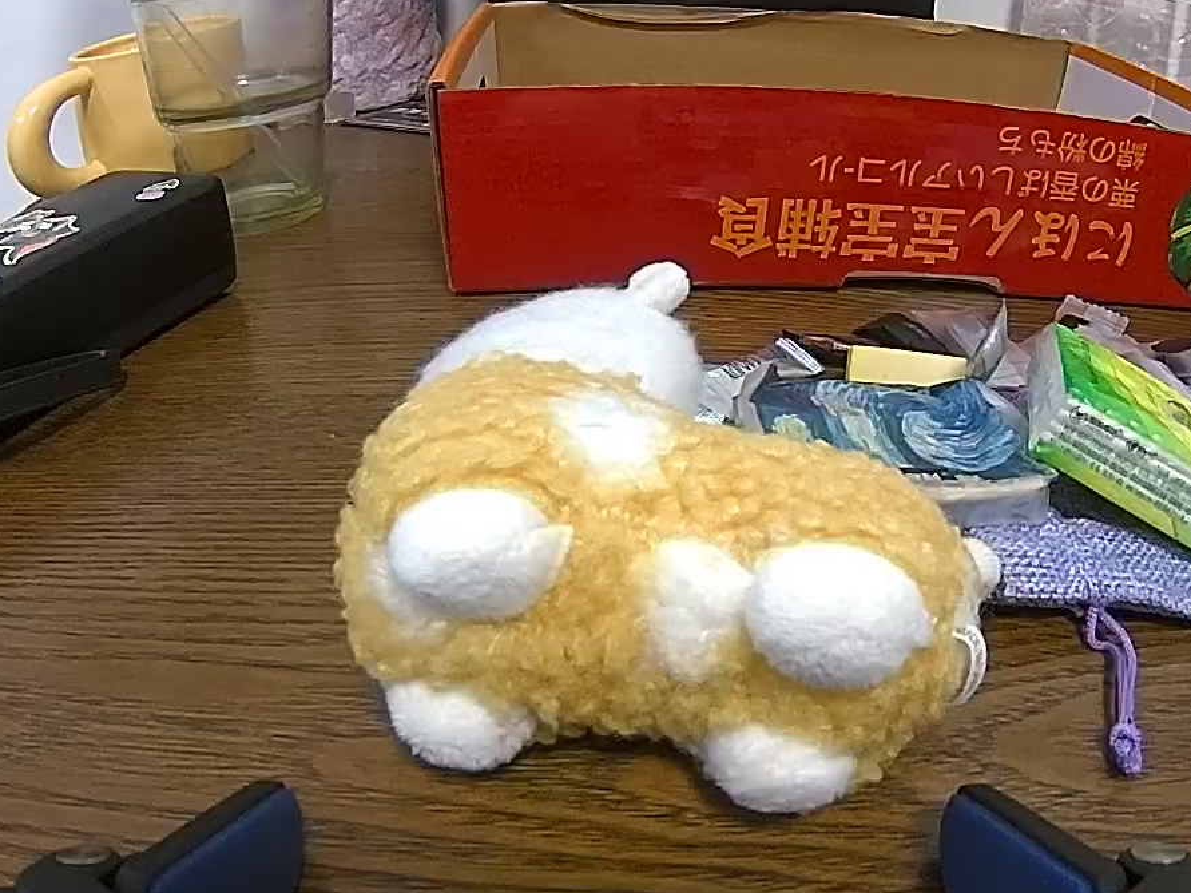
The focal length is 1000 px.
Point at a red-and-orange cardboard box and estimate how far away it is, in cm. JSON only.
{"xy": [600, 141], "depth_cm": 26.9}
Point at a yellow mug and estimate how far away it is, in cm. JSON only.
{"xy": [116, 129], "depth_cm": 42.1}
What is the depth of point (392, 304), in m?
0.316
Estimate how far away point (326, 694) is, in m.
0.180
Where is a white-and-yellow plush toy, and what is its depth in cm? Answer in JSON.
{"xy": [555, 551], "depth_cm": 13.7}
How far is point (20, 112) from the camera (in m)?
0.381
